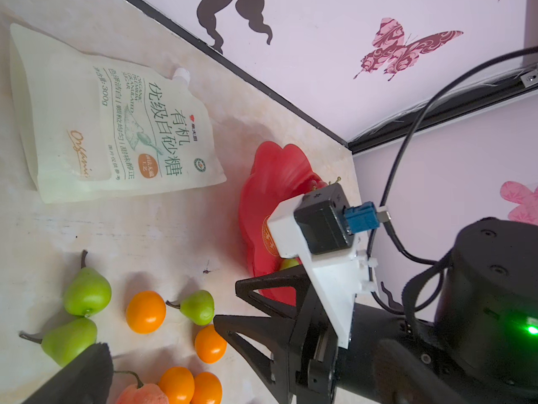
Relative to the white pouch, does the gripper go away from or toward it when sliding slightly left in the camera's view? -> toward
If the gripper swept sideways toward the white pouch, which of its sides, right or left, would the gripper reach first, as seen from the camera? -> right
